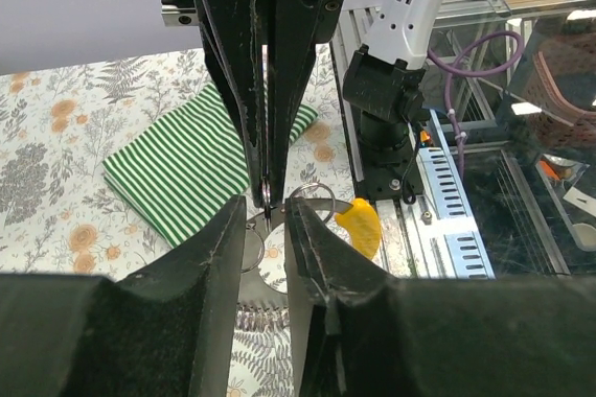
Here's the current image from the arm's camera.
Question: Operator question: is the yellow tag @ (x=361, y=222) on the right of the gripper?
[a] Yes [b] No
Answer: a

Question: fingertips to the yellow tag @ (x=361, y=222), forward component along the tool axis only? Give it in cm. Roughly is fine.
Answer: 2 centimeters.

